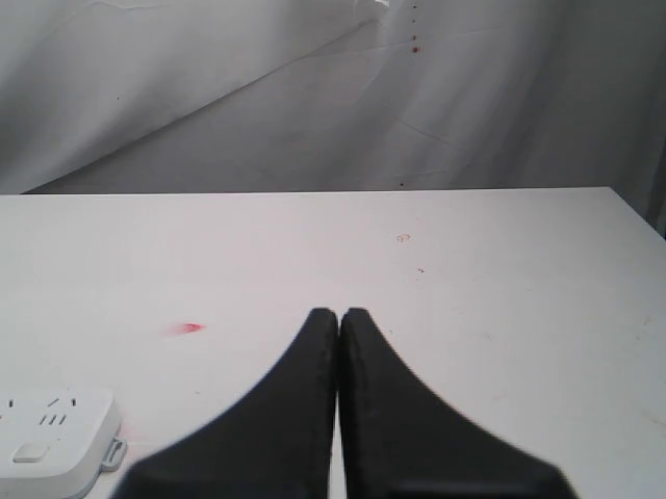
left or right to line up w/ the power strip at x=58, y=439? left
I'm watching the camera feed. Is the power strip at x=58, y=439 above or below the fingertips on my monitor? below
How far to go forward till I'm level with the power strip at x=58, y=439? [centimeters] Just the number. 14.7
